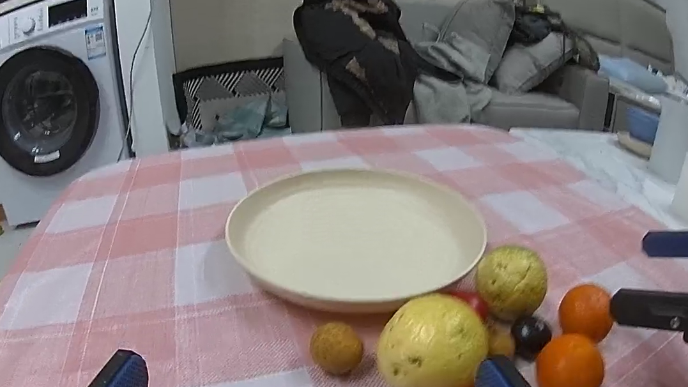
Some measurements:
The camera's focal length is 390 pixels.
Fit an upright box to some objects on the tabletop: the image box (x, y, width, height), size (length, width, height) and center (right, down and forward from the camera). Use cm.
- small brown longan: [310, 322, 53, 54], [2.6, 1.8, 2.5], [-0.3, 8.3, 19.0] cm

